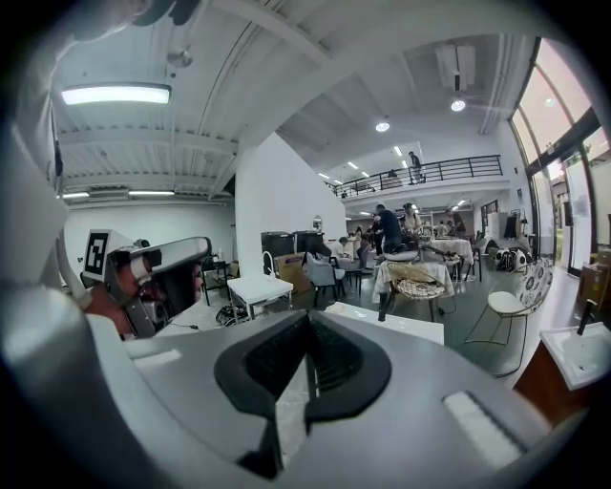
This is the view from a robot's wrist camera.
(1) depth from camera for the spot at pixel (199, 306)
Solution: 2.30 m
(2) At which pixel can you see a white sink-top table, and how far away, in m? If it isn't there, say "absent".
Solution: (390, 323), 0.69 m
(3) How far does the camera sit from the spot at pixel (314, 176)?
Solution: 4.08 m
